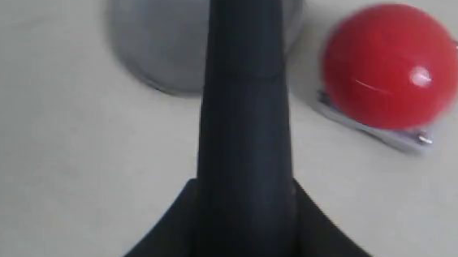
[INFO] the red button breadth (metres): 0.091
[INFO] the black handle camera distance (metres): 0.091
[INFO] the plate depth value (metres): 0.410
